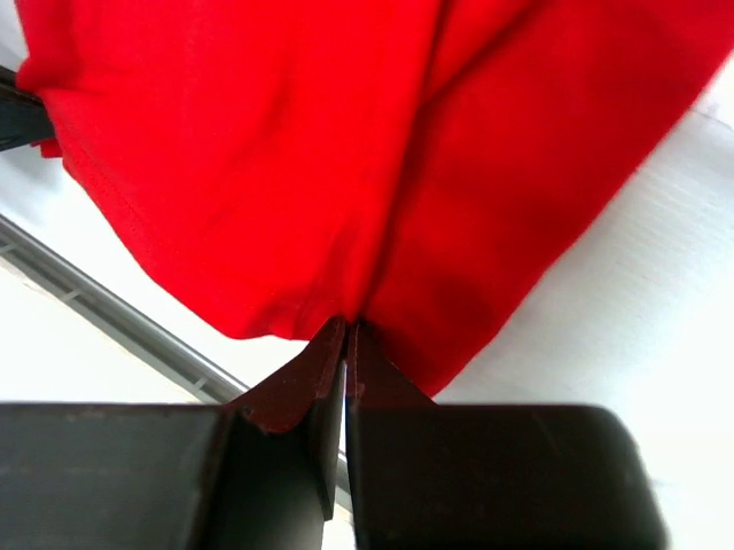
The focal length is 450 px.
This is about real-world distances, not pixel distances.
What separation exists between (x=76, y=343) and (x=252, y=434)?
0.281m

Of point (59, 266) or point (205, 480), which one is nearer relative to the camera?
point (205, 480)

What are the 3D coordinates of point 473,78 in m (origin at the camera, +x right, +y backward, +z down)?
(0.024, -0.103, -0.047)

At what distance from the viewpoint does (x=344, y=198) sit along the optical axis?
132mm

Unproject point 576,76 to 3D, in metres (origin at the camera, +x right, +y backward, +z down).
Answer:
(0.044, -0.094, -0.044)

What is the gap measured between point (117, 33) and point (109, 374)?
198mm

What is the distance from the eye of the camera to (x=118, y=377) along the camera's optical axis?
0.264 meters

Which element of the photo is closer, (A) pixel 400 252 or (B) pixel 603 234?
(B) pixel 603 234

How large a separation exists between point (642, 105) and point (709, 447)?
0.092m

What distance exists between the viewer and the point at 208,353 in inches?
8.24

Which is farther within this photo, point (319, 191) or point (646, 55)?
point (319, 191)

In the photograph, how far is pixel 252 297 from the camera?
6.48 inches

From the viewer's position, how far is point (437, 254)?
12.4 cm

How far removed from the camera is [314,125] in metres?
0.127

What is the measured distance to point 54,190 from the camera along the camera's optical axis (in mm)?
205

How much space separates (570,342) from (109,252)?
19.8cm

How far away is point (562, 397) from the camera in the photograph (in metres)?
0.132

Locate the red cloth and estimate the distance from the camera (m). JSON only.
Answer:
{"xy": [379, 149], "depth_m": 0.118}
